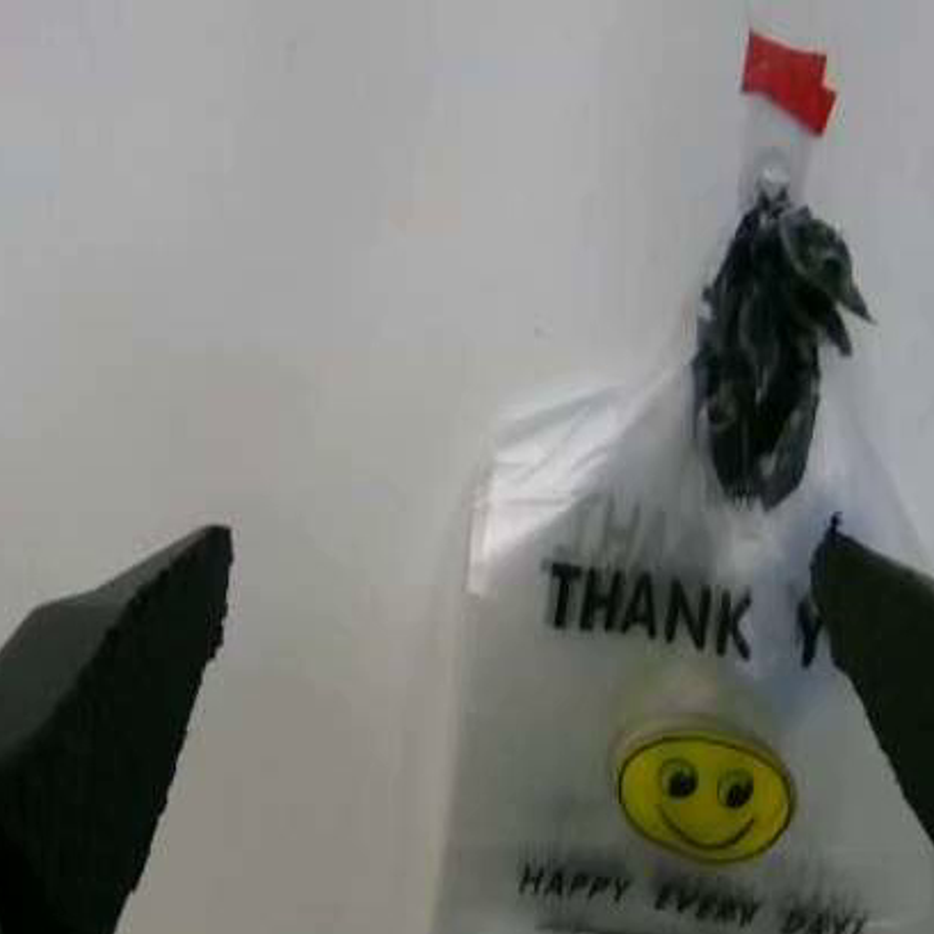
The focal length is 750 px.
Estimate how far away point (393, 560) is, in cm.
45.2
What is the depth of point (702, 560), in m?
0.435
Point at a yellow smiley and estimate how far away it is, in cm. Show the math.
Position in the image: (706, 793)
Edge pixels: (624, 760), (787, 826)
Apparent size = sqrt((787 - 624)^2 + (826 - 760)^2) = 176 px
Real size ≈ 10.7 cm
Depth = focal length * real size / apparent size = 750 * 10.7 / 176 = 45.6 cm
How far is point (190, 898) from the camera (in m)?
0.473
